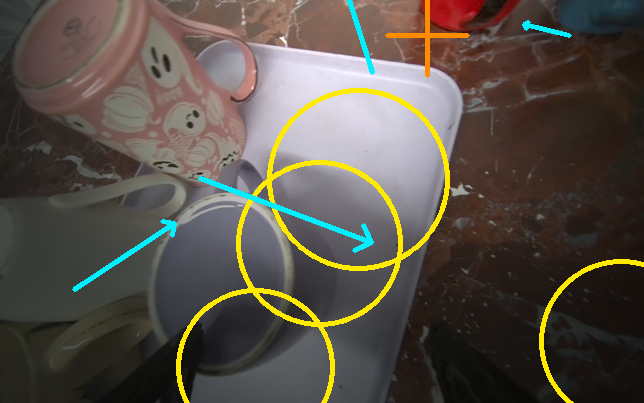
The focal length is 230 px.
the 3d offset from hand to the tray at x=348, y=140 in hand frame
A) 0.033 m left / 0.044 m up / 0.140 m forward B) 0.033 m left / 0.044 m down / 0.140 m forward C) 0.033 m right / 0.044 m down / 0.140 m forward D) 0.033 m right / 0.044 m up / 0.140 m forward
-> D
